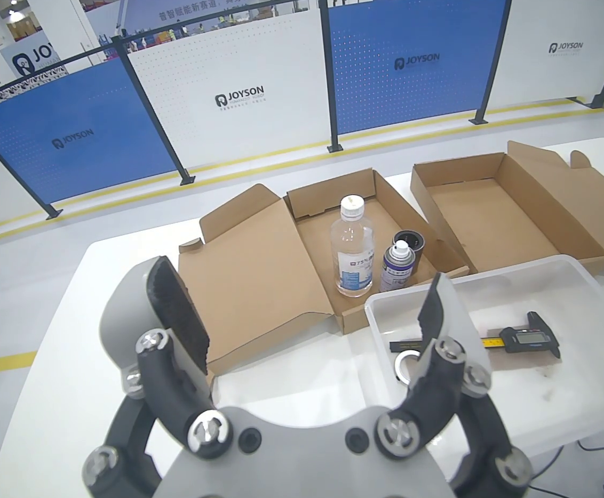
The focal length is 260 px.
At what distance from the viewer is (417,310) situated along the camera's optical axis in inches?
14.66

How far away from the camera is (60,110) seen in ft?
6.415

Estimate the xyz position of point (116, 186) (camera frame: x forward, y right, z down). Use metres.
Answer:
(2.546, -1.884, -0.632)

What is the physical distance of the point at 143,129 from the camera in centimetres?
217.8

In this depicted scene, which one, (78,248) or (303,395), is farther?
(78,248)

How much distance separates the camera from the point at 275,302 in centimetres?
40.6

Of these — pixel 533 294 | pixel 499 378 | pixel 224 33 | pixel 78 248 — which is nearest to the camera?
pixel 499 378

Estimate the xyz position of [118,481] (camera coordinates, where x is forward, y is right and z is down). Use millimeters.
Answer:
(57, -47, 59)

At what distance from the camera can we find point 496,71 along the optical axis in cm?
220.2

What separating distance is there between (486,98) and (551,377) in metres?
2.954

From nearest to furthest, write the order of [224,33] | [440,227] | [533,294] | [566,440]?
[566,440] < [533,294] < [440,227] < [224,33]

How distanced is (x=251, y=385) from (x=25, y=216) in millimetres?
3735

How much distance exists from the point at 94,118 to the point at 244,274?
8.263 feet

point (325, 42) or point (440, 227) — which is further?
point (325, 42)

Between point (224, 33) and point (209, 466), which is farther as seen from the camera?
point (224, 33)

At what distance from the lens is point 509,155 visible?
55.1 cm

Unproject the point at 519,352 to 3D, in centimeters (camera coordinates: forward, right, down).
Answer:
(33.3, 30.4, 14.4)

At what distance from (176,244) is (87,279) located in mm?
222

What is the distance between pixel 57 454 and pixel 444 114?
3200 mm

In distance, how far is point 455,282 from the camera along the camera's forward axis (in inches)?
12.94

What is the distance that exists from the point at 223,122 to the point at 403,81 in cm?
160.3

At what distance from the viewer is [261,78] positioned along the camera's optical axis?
206.0 cm

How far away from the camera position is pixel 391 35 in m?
1.959
